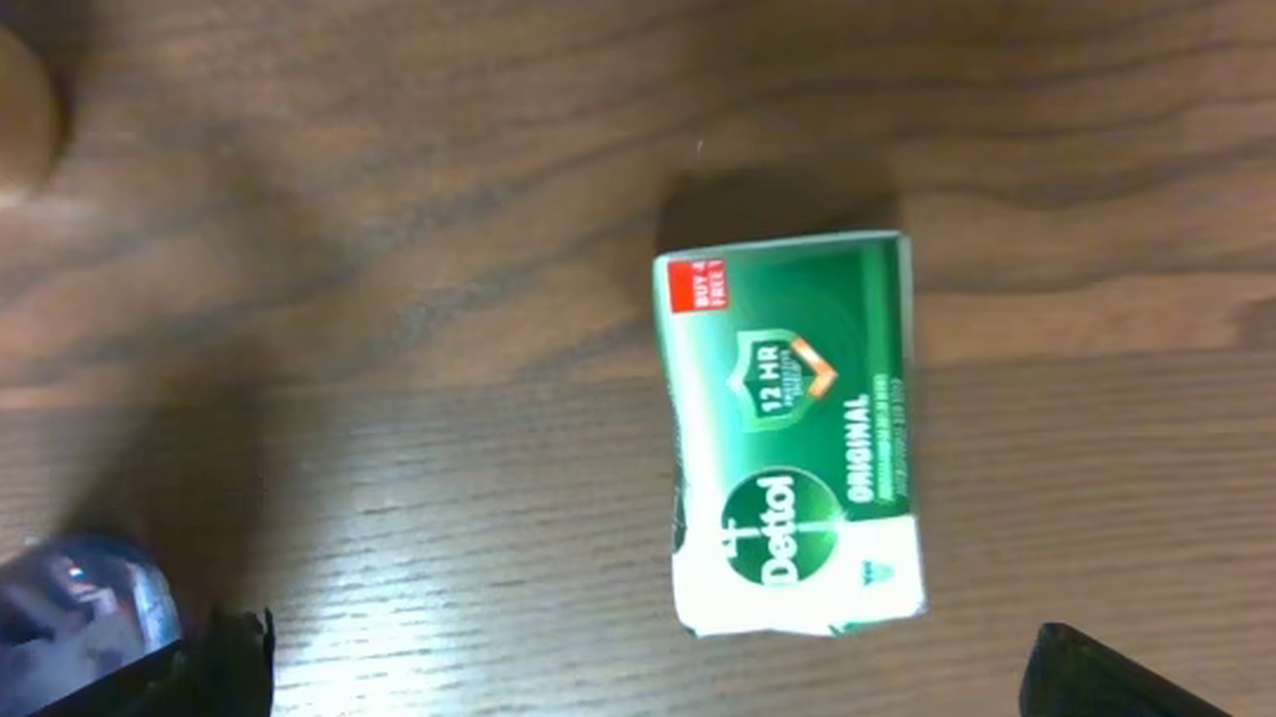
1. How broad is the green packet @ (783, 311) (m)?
Close to 0.049 m.
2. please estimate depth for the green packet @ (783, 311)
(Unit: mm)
162 mm, roughly.
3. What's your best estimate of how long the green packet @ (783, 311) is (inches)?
3.5 in end to end.
